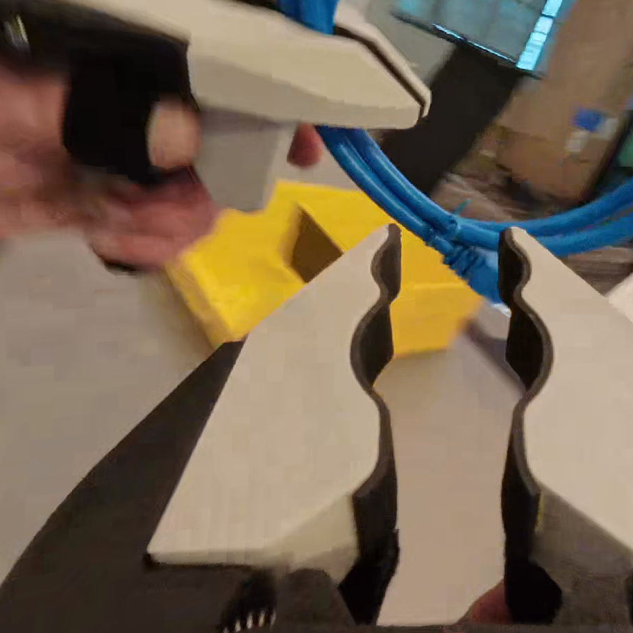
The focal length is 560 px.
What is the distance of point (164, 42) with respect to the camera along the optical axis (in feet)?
0.449

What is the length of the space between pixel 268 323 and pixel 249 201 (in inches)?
3.29

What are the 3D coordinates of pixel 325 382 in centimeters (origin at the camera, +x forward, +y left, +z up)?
(8.9, -0.3, -1.0)

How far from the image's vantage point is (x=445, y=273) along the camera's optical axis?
2.176ft

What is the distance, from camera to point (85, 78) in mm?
154

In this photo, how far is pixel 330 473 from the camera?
0.245 ft

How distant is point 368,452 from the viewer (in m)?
0.076

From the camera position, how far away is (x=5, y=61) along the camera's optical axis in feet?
0.546

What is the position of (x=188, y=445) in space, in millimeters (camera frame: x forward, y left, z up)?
(83, 15, -17)

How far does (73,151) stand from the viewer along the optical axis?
0.166 m

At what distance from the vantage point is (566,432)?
0.238ft

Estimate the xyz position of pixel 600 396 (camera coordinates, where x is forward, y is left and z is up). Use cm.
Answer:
(7.6, -4.3, -1.2)

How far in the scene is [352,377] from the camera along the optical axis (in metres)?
0.089
